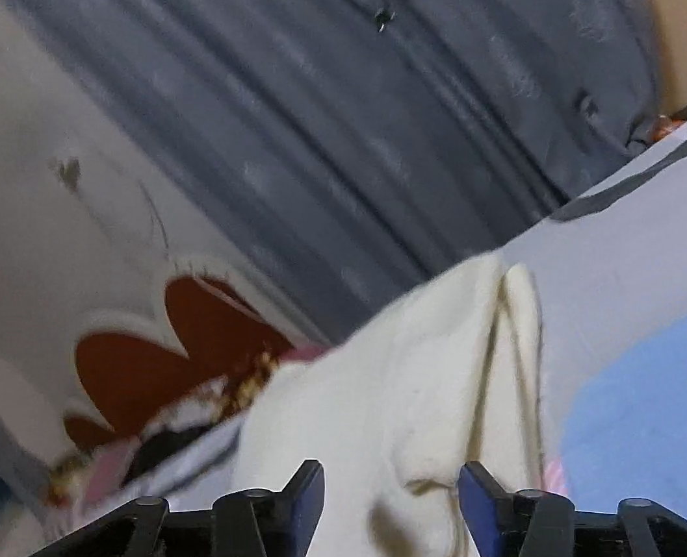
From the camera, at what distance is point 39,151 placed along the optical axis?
1.39 metres

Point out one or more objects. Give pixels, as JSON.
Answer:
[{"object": "cream knitted garment", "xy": [431, 400]}]

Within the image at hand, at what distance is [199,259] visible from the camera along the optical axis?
56.76 inches

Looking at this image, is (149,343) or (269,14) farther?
(149,343)

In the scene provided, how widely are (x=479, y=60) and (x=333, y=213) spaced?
0.53 metres

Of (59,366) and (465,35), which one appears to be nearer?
(465,35)

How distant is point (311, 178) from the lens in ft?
3.92

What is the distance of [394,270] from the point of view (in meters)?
1.27

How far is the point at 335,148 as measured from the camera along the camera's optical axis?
1.16 m

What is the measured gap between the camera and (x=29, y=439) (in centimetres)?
192.3

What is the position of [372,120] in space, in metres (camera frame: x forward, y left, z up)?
(1.133, -0.063, 0.391)

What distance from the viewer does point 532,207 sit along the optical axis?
113.5 centimetres

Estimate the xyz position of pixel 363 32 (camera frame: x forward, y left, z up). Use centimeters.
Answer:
(104.9, -3.5, 59.9)

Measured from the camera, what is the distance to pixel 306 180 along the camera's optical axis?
3.934 ft

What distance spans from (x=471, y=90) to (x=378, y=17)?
0.28m

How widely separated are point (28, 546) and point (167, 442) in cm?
132.9

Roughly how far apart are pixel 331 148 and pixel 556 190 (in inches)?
22.17

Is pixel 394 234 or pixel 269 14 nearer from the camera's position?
pixel 269 14
